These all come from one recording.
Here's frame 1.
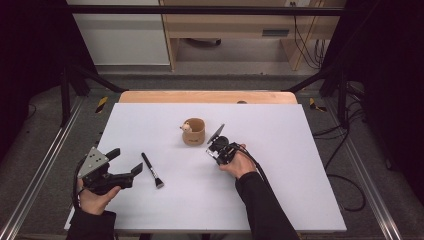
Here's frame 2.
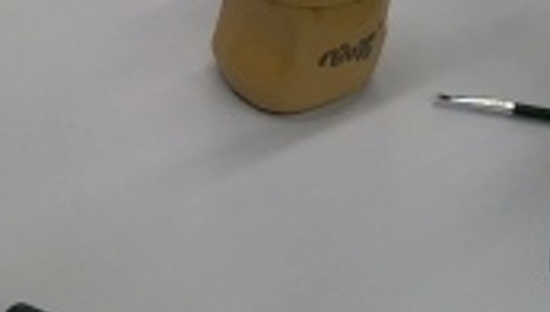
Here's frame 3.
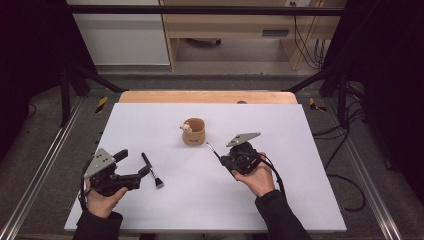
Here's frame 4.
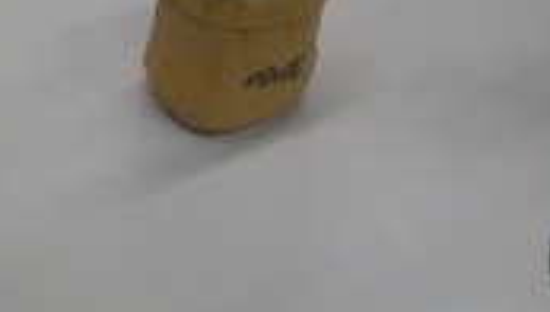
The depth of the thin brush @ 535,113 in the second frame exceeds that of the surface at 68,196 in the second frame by 0.066 m.
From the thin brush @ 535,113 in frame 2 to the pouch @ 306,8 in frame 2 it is 0.130 m.
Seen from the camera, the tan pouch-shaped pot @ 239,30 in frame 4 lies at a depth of 0.293 m.
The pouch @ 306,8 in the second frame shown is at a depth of 0.297 m.
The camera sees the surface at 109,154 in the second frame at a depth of 0.306 m.
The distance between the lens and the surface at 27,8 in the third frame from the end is 0.387 m.
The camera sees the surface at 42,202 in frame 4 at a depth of 0.284 m.
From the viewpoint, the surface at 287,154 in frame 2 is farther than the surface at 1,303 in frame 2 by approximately 0.075 m.
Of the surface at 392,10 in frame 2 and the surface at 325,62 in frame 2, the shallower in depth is the surface at 325,62 in frame 2.
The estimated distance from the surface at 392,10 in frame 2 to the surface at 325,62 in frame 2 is 0.121 m.
